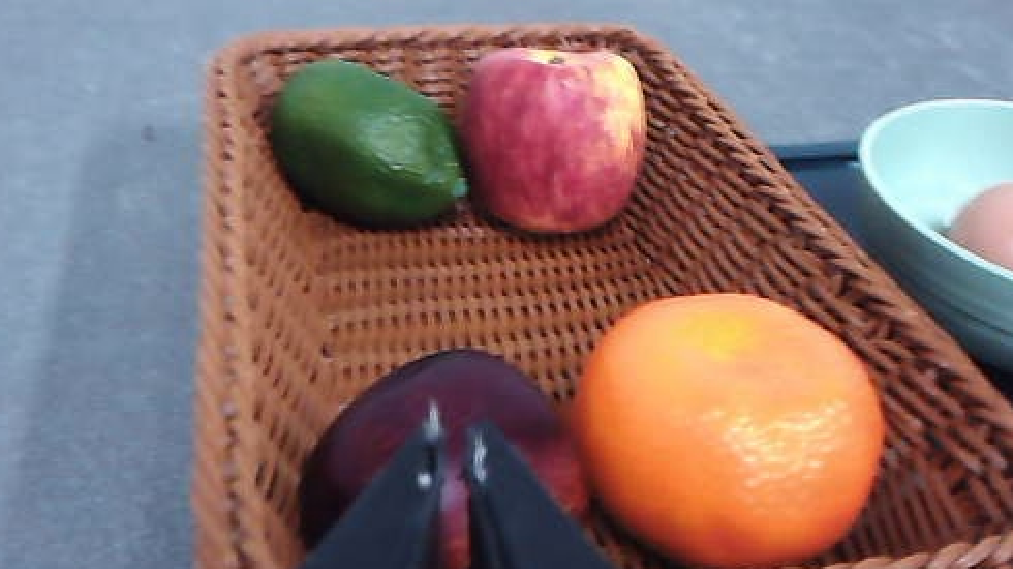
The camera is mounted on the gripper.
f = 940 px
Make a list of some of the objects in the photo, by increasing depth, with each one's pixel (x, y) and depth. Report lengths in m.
red apple: [553, 139], 0.336 m
green avocado: [360, 145], 0.346 m

